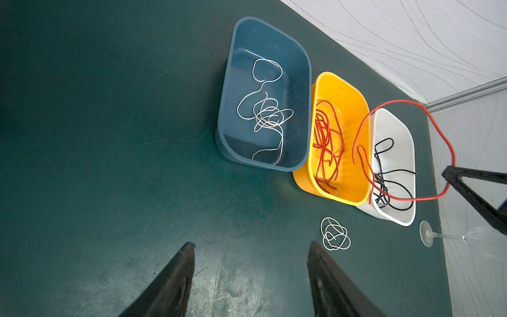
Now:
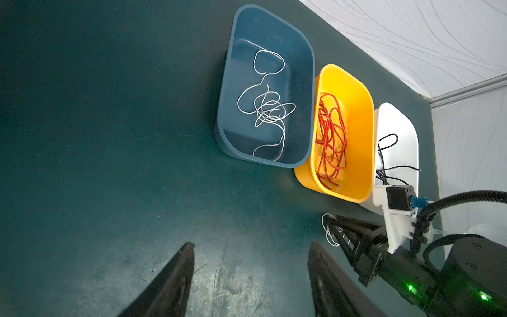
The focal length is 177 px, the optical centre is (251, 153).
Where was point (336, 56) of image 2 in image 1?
[331, 63]
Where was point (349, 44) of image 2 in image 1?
[344, 52]
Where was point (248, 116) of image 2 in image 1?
[247, 122]
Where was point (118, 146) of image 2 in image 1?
[122, 151]
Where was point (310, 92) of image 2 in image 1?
[307, 99]
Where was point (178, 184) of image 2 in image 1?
[179, 187]
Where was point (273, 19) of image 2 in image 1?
[271, 30]
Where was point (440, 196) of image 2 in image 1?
[439, 199]
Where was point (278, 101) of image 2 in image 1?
[276, 107]
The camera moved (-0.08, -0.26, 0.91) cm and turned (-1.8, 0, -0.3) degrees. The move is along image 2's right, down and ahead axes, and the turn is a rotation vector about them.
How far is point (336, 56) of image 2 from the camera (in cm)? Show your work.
Match in image 1: (331, 63)
Lens distortion: small, but non-square pixels can throw off triangulation
Depth by eye ≈ 46.5 cm
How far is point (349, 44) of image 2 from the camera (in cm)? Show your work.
Match in image 1: (344, 52)
Lens distortion: small, but non-square pixels can throw off triangulation
Depth by eye ≈ 49.9 cm
